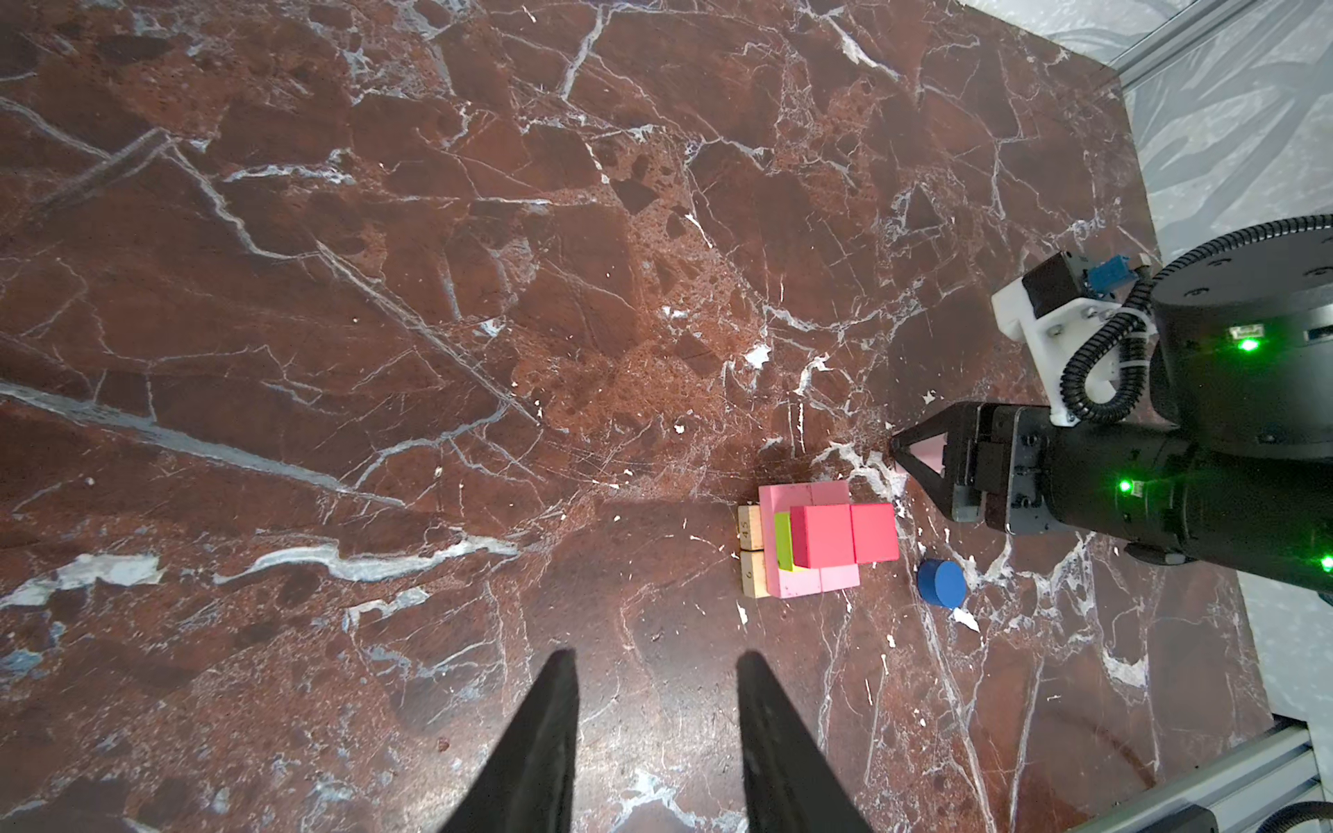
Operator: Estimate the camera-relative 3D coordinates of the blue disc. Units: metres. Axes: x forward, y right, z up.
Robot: (0.329, 0.195, -0.110)
